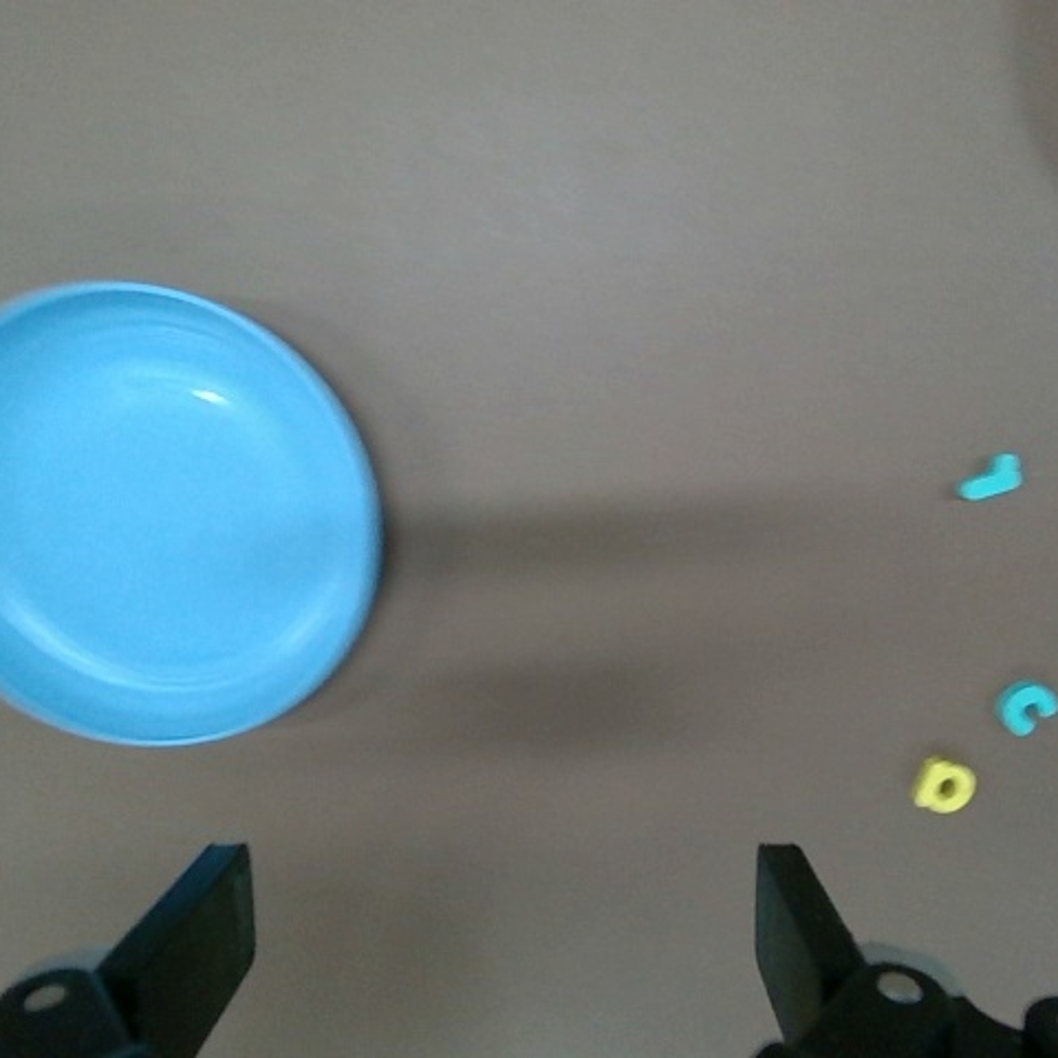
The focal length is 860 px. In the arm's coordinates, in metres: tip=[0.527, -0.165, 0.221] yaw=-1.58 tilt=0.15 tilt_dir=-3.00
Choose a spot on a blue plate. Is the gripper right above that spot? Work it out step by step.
Blue plate: at (135, 508)
Spot straight below the gripper: (524, 556)
Offset right in the picture ≈ -0.170 m
Offset up in the picture ≈ 0.028 m
Picture right, in the arm's axes = (cos(yaw), sin(yaw)) = (cos(-1.58), sin(-1.58)) = (-0.009, -1.000)
Picture up, in the arm's axes = (-sin(yaw), cos(yaw)) = (1.000, -0.009)
Move = offset right · picture right + offset up · picture up = -0.170 · (-0.009, -1.000) + 0.028 · (1.000, -0.009) = (0.030, 0.170) m
Target = tip + move = (0.527, -0.165) + (0.030, 0.170) = (0.557, 0.005) m
Distance to move = √(0.030² + 0.170²) = 0.173 m
Lined up (within 0.02 m)? 0.173 ≥ 0.02, so no
